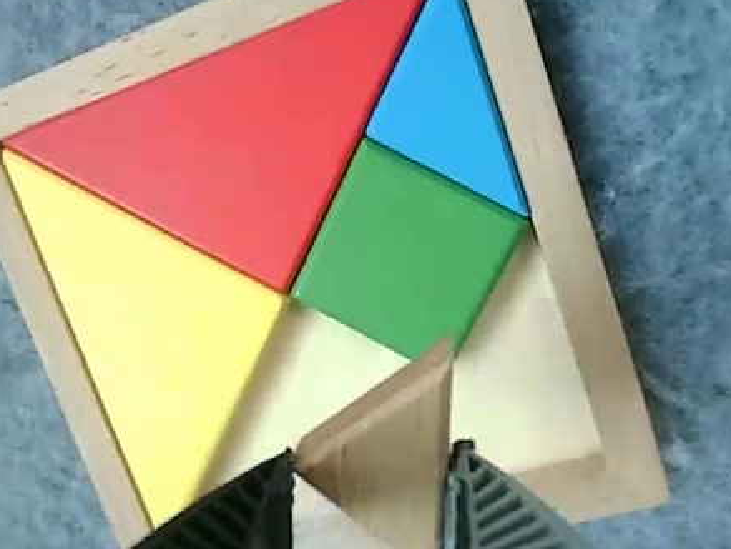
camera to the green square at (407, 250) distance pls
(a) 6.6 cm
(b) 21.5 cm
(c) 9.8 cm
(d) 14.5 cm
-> (d) 14.5 cm
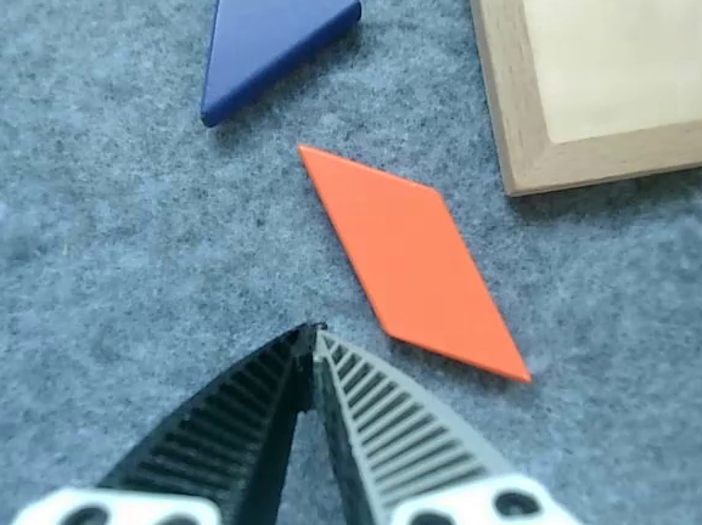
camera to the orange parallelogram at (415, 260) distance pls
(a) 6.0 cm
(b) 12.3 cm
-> (b) 12.3 cm
